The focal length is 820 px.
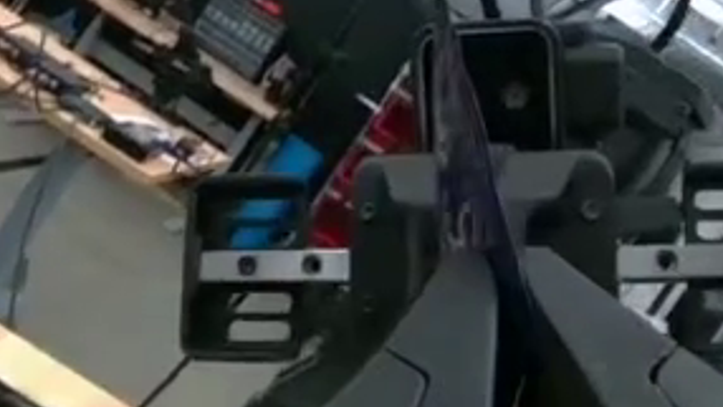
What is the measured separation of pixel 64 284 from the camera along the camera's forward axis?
2973 mm

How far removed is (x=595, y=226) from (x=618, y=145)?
0.326 feet

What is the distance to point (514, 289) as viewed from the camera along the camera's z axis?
0.092 metres

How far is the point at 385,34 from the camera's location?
14.208 ft

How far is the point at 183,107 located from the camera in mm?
3680

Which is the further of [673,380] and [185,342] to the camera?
[185,342]

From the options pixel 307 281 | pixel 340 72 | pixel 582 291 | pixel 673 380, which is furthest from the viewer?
pixel 340 72

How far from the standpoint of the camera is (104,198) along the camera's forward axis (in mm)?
4020

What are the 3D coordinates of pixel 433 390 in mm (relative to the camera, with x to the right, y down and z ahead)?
(6, 15, 68)

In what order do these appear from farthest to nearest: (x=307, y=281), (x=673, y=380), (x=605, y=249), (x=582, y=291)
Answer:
(x=307, y=281), (x=605, y=249), (x=582, y=291), (x=673, y=380)

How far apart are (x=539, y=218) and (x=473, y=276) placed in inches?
4.50

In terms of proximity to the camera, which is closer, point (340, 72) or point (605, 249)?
point (605, 249)

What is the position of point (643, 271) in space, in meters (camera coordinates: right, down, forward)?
(0.077, 0.019, 0.219)

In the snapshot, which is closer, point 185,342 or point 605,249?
point 605,249

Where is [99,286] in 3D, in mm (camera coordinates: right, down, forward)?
(-949, 301, 3115)

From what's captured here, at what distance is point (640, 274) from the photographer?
0.219 meters

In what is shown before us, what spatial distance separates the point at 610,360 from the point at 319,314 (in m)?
0.181

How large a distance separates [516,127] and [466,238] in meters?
0.158

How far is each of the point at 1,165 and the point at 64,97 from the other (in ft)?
5.811

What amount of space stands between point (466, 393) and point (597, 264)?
0.151 metres

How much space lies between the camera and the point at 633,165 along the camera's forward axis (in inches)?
11.83

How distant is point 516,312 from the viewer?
90 mm

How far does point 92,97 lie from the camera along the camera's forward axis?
6.690 feet
